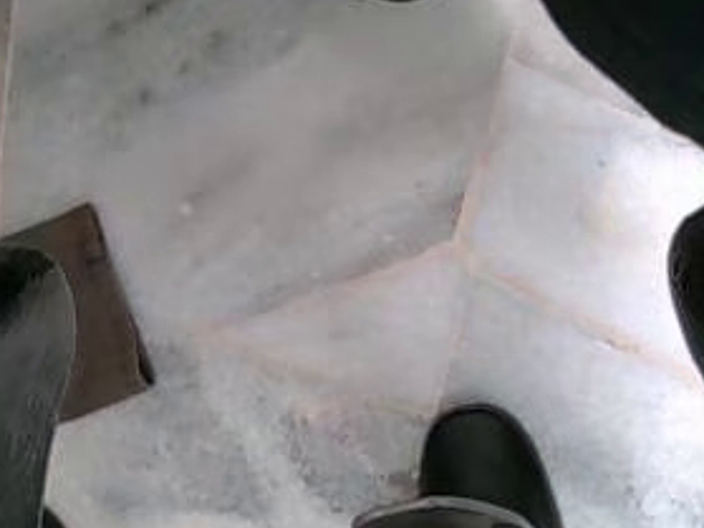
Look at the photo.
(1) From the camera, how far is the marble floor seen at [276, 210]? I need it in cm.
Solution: It's 62.4 centimeters away.
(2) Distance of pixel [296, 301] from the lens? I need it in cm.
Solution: Maybe 62.2 centimeters.
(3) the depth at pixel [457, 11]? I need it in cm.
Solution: Around 60.4 centimeters.
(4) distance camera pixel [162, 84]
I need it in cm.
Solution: It's about 63.9 centimeters away.
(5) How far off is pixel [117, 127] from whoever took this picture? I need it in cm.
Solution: 64.4 centimeters.
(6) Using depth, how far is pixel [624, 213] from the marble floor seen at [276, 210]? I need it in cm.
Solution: Estimated: 20.2 centimeters.
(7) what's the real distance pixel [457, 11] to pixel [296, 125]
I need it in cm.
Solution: Looks like 11.6 centimeters.
